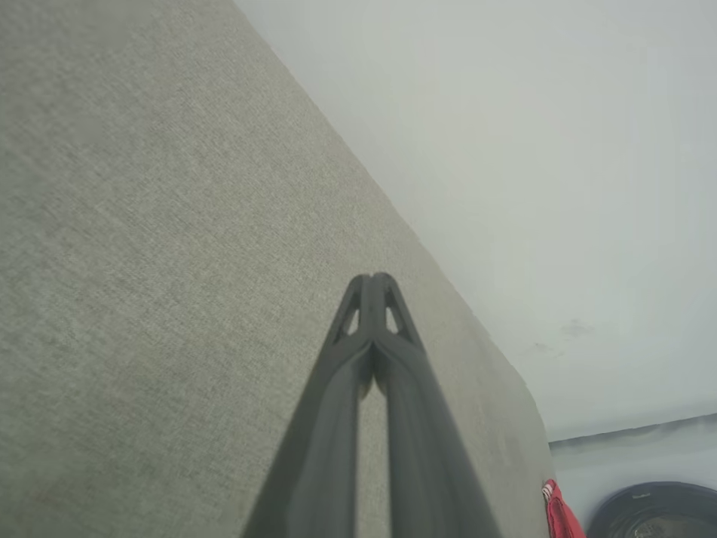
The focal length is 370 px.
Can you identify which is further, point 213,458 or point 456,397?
point 456,397

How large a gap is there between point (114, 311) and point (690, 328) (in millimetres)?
1064

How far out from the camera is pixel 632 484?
0.97m

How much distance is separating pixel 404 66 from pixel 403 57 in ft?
0.04

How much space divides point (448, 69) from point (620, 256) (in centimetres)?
49.7

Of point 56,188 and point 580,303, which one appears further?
point 580,303

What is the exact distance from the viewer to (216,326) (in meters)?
0.20

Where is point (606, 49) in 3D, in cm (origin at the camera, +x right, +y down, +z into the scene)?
(35.0, -31.1, 47.5)

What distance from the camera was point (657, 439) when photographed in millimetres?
1014

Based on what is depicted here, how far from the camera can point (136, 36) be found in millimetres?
233

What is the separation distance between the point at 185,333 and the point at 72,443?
2.33 inches

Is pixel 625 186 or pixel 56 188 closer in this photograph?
pixel 56 188

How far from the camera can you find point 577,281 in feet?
2.42

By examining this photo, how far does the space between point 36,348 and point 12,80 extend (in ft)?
0.40

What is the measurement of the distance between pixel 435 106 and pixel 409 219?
0.708ft

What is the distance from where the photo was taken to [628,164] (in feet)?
1.87

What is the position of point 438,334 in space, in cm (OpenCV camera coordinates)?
(8.5, 6.9, 38.7)

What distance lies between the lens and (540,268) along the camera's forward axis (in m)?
0.73

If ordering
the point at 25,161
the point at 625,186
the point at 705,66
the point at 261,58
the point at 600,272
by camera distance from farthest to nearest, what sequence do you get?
the point at 600,272 > the point at 625,186 > the point at 705,66 > the point at 261,58 > the point at 25,161

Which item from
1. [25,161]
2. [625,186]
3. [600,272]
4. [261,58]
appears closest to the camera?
[25,161]

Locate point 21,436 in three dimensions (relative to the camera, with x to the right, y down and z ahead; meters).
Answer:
(-0.116, 0.058, 0.131)

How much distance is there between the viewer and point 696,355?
82.0 centimetres

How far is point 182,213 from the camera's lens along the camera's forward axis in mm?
208
